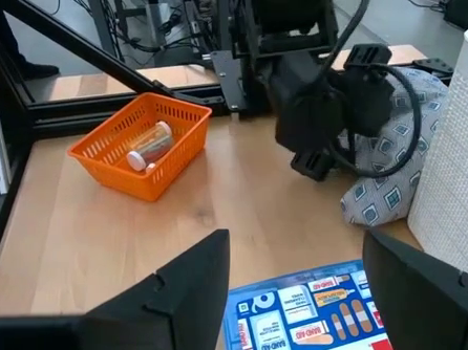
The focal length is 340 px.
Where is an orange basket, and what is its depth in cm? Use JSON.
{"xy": [99, 151], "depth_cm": 42.8}
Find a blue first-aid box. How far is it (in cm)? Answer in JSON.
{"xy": [309, 324], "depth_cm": 27.6}
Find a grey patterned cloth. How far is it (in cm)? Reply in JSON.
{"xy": [377, 202], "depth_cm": 35.9}
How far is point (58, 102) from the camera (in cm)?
52.6
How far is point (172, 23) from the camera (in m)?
2.548
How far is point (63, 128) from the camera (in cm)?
49.8
